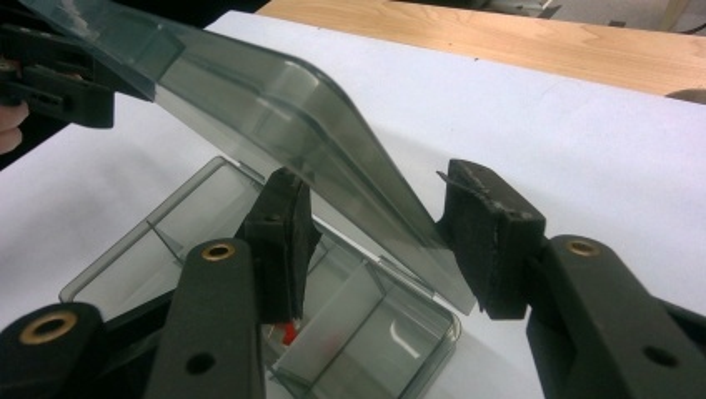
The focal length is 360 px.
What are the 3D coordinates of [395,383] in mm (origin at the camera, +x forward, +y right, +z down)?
(175, 21, 90)

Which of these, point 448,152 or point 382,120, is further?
point 382,120

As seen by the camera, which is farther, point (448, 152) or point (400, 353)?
point (448, 152)

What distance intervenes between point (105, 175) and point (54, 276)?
113 millimetres

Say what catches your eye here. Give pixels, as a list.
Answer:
- tilted lid (275, 107)

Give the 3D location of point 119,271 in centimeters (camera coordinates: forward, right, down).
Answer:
(23.6, -15.3, 4.8)

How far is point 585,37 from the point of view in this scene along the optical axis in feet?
1.039

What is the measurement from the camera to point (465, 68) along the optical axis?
0.303 meters

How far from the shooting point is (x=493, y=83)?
11.10 inches

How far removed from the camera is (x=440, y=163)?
249mm

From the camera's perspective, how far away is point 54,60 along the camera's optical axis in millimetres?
231

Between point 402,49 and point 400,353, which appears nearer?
point 400,353

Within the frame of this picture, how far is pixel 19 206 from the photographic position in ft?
1.225

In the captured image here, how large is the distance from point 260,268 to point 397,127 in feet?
0.735

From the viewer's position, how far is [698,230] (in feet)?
0.583

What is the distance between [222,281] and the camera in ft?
0.209

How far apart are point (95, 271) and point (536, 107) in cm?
31.3
